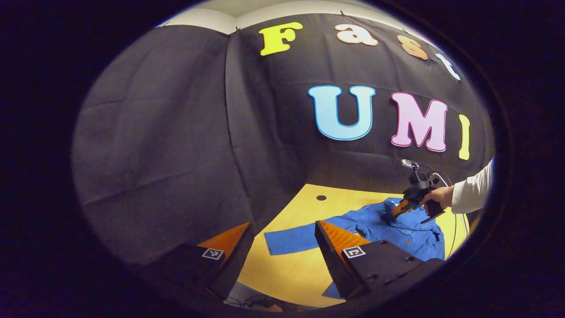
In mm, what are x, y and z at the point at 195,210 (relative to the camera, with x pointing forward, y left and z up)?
(564, 428, -266)

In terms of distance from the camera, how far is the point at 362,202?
0.569 metres

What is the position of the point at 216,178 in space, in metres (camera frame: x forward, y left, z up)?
(0.663, 0.335, -0.094)

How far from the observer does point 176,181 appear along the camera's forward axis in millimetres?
485

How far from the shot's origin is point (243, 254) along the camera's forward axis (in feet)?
0.306

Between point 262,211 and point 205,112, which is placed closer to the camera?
point 205,112

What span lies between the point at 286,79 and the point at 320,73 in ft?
0.599

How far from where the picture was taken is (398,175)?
0.536 meters

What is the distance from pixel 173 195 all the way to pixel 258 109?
67.0 centimetres

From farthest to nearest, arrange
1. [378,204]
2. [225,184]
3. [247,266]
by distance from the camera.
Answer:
[225,184]
[378,204]
[247,266]

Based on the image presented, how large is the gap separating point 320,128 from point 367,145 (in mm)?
243

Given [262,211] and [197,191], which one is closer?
[197,191]

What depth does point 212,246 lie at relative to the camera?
0.265 ft

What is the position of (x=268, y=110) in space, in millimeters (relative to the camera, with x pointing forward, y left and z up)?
(730, 75, 325)

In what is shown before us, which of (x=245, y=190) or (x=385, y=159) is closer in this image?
(x=385, y=159)

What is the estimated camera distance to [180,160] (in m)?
0.498

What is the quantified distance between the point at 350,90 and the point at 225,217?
3.256 ft

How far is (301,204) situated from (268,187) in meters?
0.323

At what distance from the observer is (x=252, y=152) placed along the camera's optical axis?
2.647 ft

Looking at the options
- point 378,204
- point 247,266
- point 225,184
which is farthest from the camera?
point 225,184

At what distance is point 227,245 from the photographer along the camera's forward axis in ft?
0.281

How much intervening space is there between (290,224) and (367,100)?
678 mm

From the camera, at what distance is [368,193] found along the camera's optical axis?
2.050 ft
